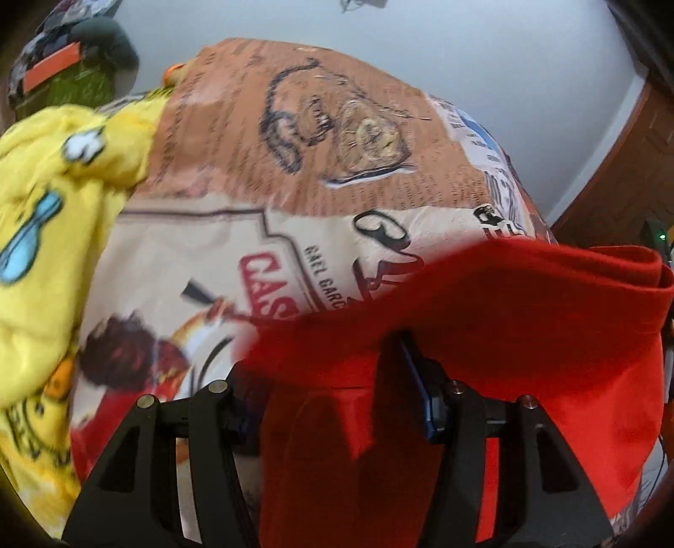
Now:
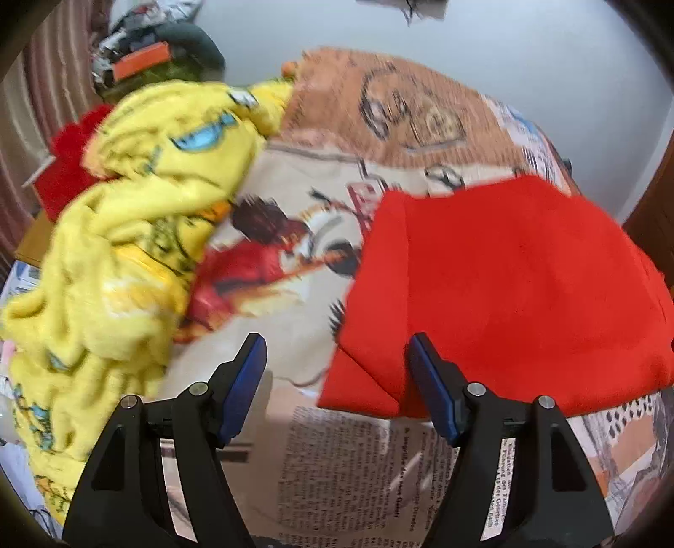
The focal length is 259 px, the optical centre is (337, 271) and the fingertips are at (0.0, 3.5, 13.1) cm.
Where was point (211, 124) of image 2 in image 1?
[24, 228]
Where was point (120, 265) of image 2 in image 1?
out of view
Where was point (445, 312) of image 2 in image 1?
out of view
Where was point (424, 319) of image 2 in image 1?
out of view
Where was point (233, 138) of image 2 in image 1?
[55, 239]
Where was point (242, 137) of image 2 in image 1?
[71, 226]
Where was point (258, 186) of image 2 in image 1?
[110, 296]
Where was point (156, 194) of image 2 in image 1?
out of view
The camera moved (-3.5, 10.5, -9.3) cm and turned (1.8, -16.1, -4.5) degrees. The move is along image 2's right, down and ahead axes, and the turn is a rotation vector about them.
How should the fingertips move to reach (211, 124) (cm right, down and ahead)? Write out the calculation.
Match in image 1: (24, 228)
Lens distortion: too large to triangulate
Depth ≈ 20.1 cm
Right of the camera ≈ -12.3 cm
Down from the camera ≈ -14.4 cm
From the fingertips = (right, down, depth) - fingertips = (-12.3, -14.4, 20.1) - (0.0, 3.5, 13.1) = (-12.3, -17.9, 7.0) cm
Between the fingers? no
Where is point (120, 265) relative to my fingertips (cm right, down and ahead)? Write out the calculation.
Match in image 1: out of view, so can't triangulate
Depth ≈ 13.9 cm
Right of the camera ≈ -15.8 cm
Down from the camera ≈ -0.4 cm
From the fingertips = (right, down, depth) - fingertips = (-15.8, -0.4, 13.9) - (0.0, 3.5, 13.1) = (-15.8, -3.9, 0.8) cm
Between the fingers? no
